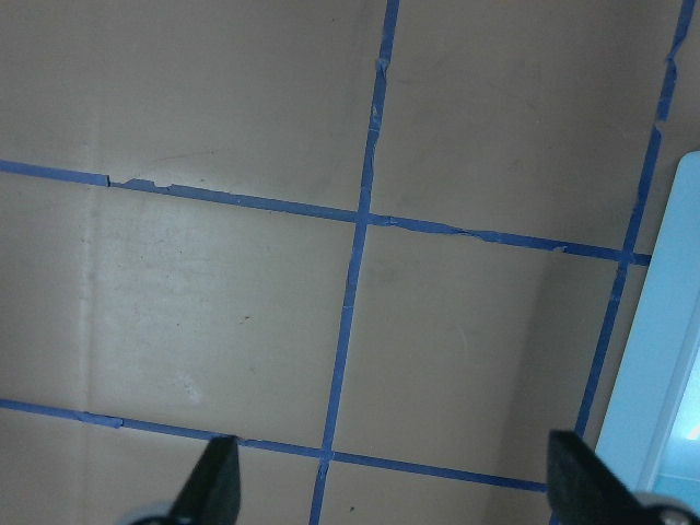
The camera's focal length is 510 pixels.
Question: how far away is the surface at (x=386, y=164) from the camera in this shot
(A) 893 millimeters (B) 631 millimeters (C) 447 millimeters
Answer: C

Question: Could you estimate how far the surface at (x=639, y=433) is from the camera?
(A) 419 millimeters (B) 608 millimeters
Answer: A

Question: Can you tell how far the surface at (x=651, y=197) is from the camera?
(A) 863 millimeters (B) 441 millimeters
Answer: B

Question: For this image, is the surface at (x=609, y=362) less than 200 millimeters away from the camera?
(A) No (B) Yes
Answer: A

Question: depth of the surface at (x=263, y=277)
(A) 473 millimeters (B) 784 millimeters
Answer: A

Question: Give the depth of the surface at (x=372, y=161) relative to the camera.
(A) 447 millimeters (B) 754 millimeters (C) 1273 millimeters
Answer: A

